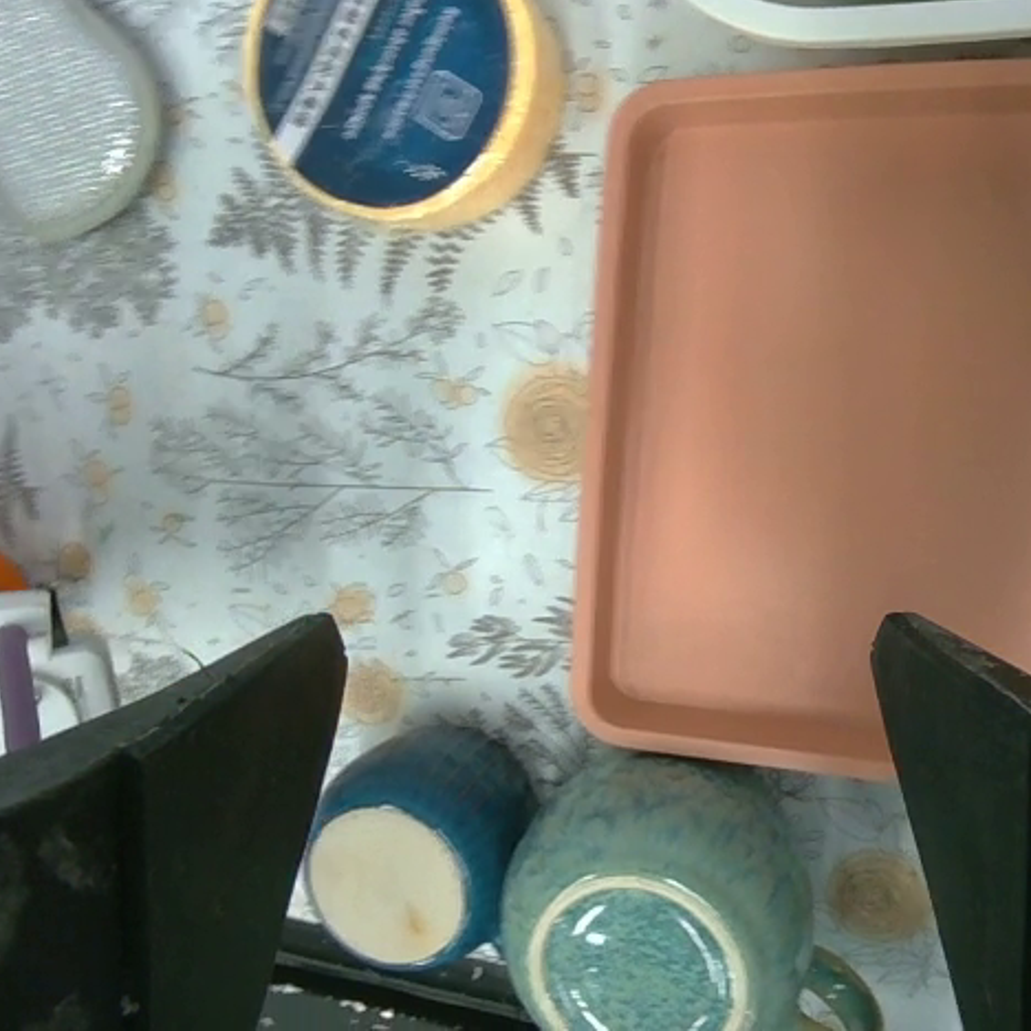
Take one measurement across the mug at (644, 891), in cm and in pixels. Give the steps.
True size ≈ 10.0 cm
Edges: (505, 891), (809, 891)
Size in pixels = 809 − 505 = 304 px
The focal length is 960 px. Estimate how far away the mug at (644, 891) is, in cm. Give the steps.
Distance = focal length × true size ÷ size in pixels = 960 × 10.0 ÷ 304 = 31.6 cm
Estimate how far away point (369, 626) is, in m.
0.399
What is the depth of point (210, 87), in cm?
37.6
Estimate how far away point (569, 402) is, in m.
0.363
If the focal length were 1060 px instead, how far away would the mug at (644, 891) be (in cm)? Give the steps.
Distance = focal length × true size ÷ size in pixels = 1060 × 10.0 ÷ 304 = 34.9 cm
